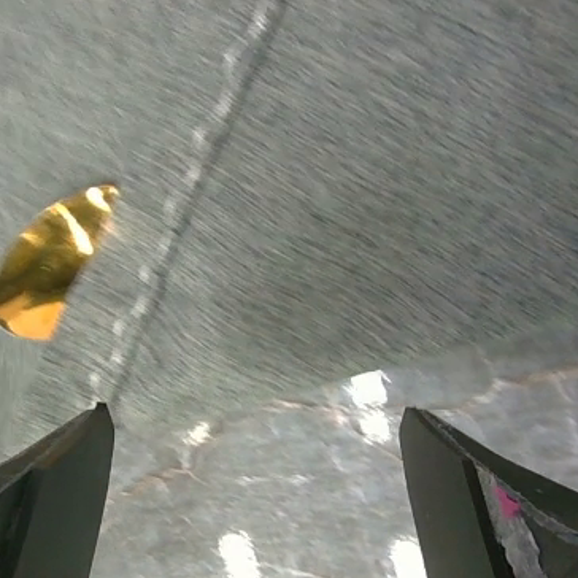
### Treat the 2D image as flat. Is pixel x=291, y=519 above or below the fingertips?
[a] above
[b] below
b

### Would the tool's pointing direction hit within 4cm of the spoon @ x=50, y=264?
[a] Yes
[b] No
b

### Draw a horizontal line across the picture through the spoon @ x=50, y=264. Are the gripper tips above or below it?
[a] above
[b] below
b

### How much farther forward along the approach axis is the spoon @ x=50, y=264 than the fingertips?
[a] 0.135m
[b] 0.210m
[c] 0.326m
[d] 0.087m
d

